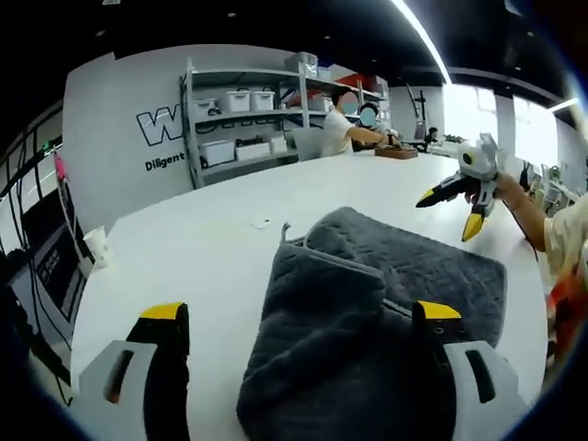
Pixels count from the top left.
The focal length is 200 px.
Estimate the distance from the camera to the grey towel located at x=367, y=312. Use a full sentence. The grey towel located at x=367, y=312 lies at roughly 0.4 feet from the camera.
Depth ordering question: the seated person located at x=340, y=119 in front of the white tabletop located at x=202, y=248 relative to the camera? No
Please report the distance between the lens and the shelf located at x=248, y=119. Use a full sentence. The estimated depth of the shelf located at x=248, y=119 from the camera is 8.2 feet.
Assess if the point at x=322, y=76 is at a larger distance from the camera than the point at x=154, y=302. Yes
